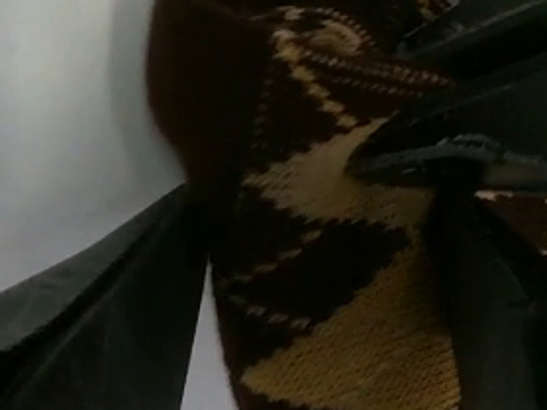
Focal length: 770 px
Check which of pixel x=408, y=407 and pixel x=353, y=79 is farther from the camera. Pixel x=408, y=407.
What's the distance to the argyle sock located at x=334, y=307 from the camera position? ~13.4 cm.
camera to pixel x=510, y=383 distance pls ~8.1 cm.
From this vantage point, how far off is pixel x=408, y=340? ~13.8 cm.
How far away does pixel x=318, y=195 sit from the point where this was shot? ~12.7 cm.
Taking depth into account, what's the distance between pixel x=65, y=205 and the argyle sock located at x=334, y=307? ~5.6 cm.
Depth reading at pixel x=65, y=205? ~15.2 cm.
